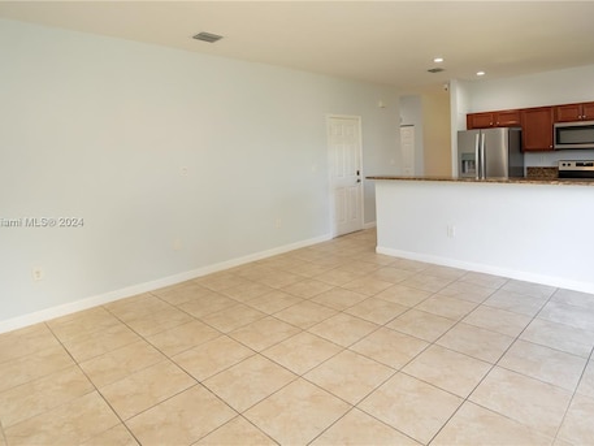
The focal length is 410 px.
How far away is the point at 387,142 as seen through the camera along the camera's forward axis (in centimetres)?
731

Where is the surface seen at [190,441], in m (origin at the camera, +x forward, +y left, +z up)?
(2.02, 0.51, -1.05)

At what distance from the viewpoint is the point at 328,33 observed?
4.00 m

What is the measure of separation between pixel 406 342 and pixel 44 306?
3.20 m

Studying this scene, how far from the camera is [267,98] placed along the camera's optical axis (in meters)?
5.43

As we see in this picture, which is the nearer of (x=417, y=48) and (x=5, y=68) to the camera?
(x=5, y=68)

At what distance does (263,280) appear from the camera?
4575mm

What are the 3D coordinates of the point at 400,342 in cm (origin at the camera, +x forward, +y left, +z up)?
(283, -74, -85)

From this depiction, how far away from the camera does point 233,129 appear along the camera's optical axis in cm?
511

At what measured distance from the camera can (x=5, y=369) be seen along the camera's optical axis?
9.79ft

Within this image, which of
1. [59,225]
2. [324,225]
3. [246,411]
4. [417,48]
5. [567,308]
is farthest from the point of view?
[324,225]

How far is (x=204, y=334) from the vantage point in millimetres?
3251

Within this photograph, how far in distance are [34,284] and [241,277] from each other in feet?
6.27

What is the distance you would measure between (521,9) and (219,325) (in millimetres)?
3733

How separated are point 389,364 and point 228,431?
106 centimetres

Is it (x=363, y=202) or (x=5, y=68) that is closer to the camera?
(x=5, y=68)

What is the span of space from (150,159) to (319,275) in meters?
2.20

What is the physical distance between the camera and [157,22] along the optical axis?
3686 millimetres

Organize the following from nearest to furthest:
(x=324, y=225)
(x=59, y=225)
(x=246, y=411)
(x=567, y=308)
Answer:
(x=246, y=411) < (x=567, y=308) < (x=59, y=225) < (x=324, y=225)

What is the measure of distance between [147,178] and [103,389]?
240 cm

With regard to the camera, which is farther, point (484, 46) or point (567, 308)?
point (484, 46)

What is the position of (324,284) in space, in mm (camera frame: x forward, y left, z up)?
(4276, -298, -644)

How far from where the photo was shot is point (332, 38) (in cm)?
417
